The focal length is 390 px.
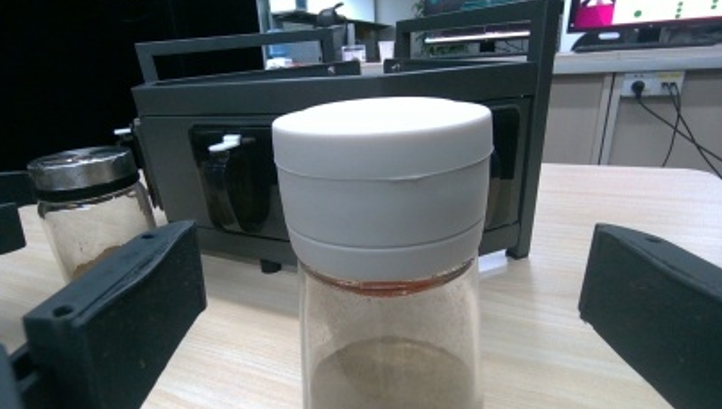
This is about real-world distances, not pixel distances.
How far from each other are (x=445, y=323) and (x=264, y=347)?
16.7 centimetres

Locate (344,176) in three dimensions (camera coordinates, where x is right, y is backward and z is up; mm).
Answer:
(-4, -89, 6)

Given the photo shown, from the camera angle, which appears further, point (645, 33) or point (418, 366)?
point (645, 33)

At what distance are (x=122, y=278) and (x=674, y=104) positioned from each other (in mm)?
1858

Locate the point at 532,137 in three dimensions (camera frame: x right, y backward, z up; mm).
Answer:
(117, -267, 46)

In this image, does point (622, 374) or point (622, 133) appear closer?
point (622, 374)

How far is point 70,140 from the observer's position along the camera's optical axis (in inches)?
51.36

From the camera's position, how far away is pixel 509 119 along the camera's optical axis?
23.4 centimetres

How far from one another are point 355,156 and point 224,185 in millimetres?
192

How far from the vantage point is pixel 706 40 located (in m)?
1.600

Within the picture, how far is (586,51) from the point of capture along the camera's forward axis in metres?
1.672

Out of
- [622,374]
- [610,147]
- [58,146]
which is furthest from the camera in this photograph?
[610,147]

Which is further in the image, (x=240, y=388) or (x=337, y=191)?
(x=240, y=388)

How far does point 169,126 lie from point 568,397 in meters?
0.324

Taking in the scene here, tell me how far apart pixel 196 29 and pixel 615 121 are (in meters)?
1.668

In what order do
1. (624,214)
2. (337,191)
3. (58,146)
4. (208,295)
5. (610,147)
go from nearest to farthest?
1. (337,191)
2. (208,295)
3. (624,214)
4. (58,146)
5. (610,147)

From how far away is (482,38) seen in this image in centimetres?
201.8

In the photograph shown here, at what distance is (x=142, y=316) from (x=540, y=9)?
0.904ft

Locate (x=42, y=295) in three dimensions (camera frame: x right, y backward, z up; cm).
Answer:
(-25.8, -30.6, -7.3)

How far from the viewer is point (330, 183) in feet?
0.299

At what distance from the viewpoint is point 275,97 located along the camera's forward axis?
0.252 m

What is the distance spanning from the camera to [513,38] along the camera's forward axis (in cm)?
196.0

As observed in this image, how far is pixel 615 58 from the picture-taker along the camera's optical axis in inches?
59.37
